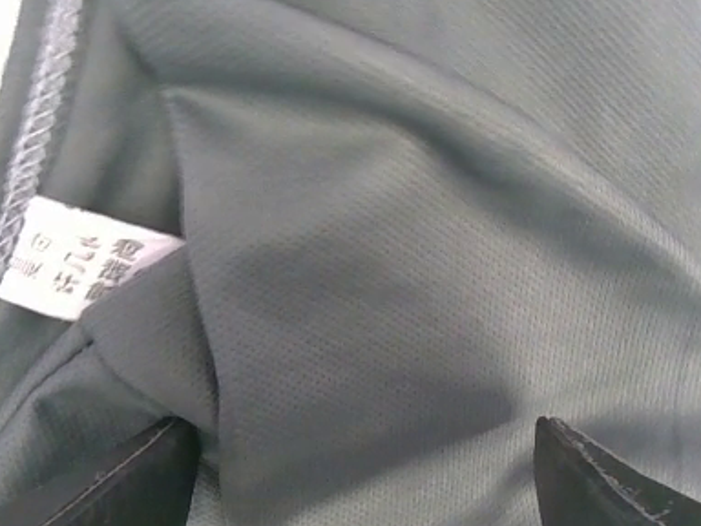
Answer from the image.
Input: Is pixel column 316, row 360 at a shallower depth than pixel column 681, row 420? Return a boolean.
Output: true
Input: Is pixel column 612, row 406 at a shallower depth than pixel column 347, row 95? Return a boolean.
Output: false
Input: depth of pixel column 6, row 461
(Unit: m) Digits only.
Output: 0.137
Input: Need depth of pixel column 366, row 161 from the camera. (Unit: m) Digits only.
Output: 0.140
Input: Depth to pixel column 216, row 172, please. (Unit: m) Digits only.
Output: 0.136
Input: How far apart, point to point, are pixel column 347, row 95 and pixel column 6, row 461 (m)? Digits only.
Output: 0.095
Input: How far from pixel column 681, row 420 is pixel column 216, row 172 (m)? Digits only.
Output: 0.124
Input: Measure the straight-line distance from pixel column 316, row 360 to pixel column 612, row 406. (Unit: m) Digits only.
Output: 0.073
